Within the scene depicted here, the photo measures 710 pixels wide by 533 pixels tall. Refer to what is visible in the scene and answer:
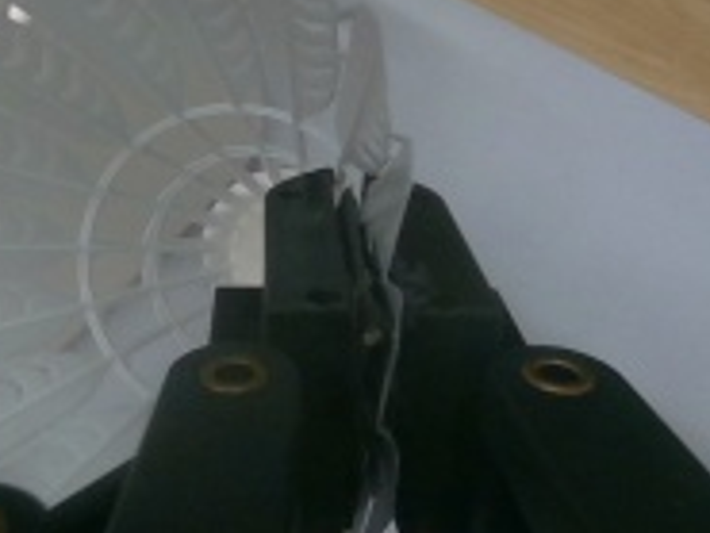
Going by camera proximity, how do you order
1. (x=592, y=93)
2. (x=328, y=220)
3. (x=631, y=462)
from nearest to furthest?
(x=631, y=462)
(x=328, y=220)
(x=592, y=93)

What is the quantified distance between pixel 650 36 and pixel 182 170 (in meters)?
0.286

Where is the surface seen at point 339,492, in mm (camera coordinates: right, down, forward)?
(-2, 21, 82)

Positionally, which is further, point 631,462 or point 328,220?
point 328,220

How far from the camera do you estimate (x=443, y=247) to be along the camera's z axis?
0.307ft

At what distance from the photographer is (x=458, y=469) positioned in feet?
0.272

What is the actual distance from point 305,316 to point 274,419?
0.014 m

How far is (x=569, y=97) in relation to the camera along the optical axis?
13.38 inches

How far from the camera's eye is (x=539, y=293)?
0.304 meters

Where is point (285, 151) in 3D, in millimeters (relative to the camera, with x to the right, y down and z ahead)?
(-14, -23, 164)

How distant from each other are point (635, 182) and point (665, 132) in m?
0.027

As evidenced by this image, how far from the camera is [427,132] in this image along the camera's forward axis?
0.334 metres

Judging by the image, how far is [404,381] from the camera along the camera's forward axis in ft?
0.266

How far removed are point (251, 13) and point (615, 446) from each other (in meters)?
0.110

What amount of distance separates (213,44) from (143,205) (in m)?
0.034

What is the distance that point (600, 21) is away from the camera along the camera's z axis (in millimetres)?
384

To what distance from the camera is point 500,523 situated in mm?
72

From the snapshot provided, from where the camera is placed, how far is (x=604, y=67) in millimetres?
373

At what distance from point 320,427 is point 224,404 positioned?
0.014 metres

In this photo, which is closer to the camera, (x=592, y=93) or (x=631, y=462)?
(x=631, y=462)

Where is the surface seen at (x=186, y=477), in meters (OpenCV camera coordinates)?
(-0.012, 0.015, 0.061)

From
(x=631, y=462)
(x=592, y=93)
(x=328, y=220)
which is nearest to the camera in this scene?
(x=631, y=462)
